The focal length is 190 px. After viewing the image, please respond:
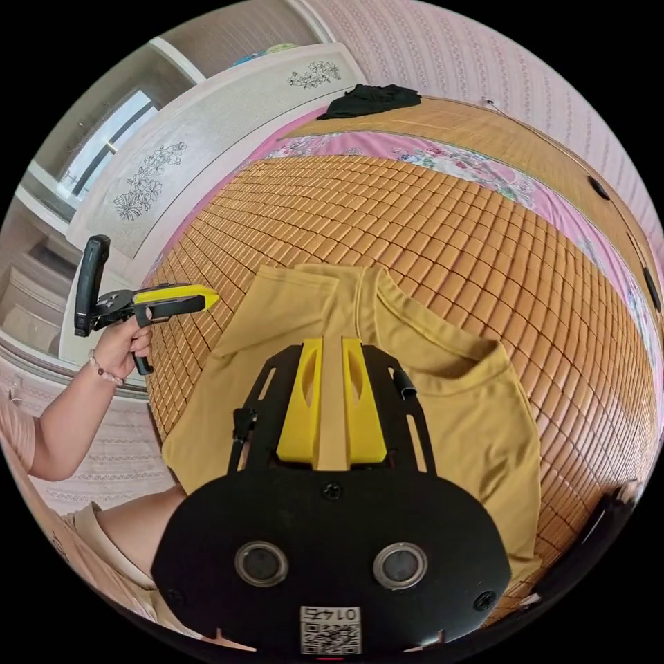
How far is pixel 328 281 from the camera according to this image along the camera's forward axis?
323 mm

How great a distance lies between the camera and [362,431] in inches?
2.61

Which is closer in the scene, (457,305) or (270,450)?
(270,450)

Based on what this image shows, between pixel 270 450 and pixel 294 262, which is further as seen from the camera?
pixel 294 262

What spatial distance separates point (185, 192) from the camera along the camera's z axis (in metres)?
0.650

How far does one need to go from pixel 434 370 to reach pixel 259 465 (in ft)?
0.804

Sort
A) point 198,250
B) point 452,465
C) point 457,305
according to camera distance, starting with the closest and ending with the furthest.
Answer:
point 452,465 → point 457,305 → point 198,250

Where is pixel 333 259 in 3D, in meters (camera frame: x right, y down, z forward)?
(0.000, -0.152, 0.343)

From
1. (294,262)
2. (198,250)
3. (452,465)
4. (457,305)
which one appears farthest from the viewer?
(198,250)

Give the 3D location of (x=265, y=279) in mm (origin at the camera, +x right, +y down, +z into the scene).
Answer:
(-140, -128, 377)

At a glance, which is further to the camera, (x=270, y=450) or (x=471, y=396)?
(x=471, y=396)

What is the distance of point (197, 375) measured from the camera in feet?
1.247

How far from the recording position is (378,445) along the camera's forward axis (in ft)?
0.202

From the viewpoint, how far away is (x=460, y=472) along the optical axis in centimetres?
18.8

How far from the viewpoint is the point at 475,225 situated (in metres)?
0.273

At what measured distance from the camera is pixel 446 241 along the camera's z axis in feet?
0.928

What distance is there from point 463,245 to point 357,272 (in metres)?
0.199

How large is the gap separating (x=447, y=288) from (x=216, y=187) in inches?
46.52

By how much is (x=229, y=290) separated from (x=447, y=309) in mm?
452

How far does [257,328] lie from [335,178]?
456 millimetres

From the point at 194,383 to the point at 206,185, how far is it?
104.6 centimetres

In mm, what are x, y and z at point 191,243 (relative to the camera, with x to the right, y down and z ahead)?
(-583, -405, 615)

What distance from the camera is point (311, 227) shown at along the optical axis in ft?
1.286
